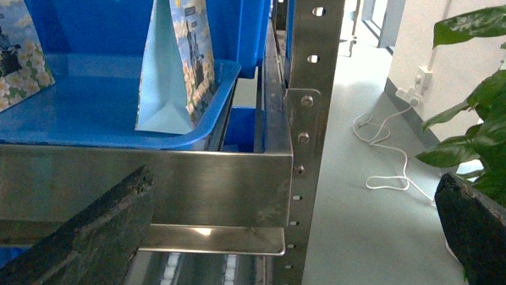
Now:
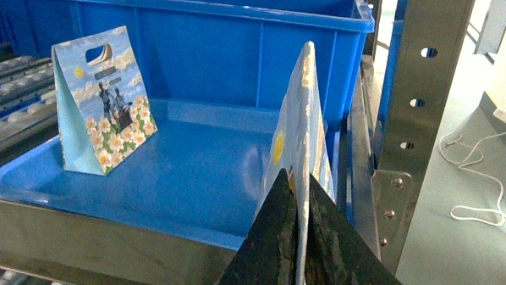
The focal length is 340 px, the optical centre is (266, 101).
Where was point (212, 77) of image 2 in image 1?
[118, 26]
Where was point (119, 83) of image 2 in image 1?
[2, 20]
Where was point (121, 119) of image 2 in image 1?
[5, 61]
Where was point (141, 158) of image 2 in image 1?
[34, 106]
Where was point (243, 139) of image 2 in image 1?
hidden
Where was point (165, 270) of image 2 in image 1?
[61, 192]
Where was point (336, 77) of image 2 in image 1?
[247, 21]
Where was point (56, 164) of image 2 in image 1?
out of view
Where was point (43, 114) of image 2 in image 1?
out of view
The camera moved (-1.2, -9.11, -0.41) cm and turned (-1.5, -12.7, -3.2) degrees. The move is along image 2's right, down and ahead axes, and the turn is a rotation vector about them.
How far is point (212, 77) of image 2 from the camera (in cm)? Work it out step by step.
In image 1: (118, 26)
Lens distortion: small
With the camera's turn undone = (118, 26) rotated by (1.5, 12.7, 3.2) degrees = (205, 16)
Parallax in y = 16 − 77 = -61 px
Pixels from centre = 16 − 101 = -85 px
Depth = (focal length × move down − pixels from centre × move ahead) ÷ parallax = (340 × (-9.11) − (-85) × (-0.41)) ÷ (-61) = (-3097.4 − 34.85) ÷ (-61) = -3132.25 ÷ (-61) = 51.3 cm
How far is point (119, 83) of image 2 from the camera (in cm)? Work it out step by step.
In image 1: (2, 20)
Lens distortion: small
With the camera's turn undone = (2, 20) rotated by (1.5, 12.7, 3.2) degrees = (110, 10)
Parallax in y = 10 − 83 = -73 px
Pixels from centre = 10 − 101 = -91 px
Depth = (focal length × move down − pixels from centre × move ahead) ÷ parallax = (340 × (-9.11) − (-91) × (-0.41)) ÷ (-73) = (-3097.4 − 37.31) ÷ (-73) = -3134.71 ÷ (-73) = 42.9 cm
